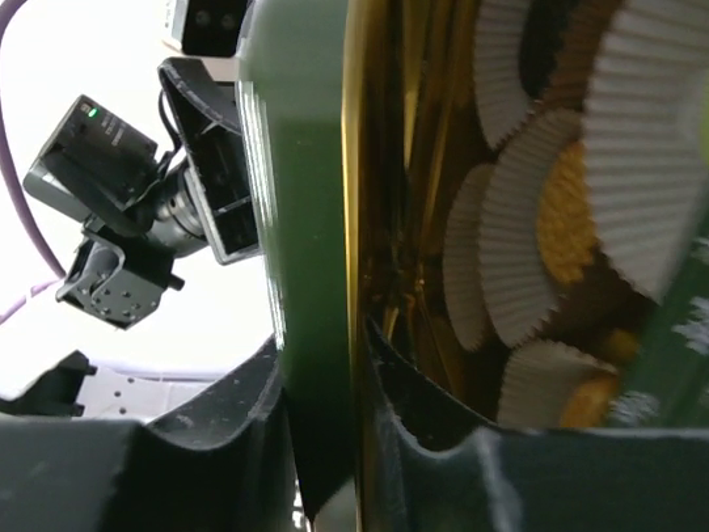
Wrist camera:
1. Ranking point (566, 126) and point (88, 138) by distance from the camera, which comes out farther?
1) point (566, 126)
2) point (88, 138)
2
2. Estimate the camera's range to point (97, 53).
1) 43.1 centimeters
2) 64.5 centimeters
2
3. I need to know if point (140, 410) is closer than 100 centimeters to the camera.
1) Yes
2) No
1
